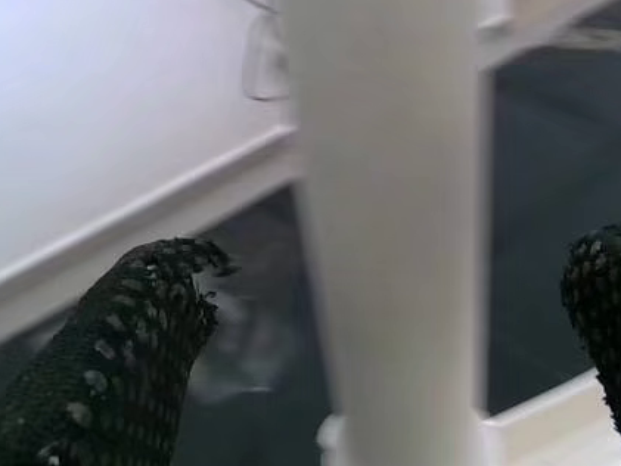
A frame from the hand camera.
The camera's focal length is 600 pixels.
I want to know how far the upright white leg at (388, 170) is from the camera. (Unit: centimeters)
About 11.9 centimeters.
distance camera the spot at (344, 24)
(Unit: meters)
About 0.106 meters.
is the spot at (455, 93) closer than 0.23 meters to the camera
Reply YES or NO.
YES.
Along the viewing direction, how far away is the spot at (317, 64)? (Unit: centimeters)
About 11.3 centimeters.
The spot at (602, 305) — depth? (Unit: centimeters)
About 8.7 centimeters.
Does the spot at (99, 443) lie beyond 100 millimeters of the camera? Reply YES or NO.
NO.
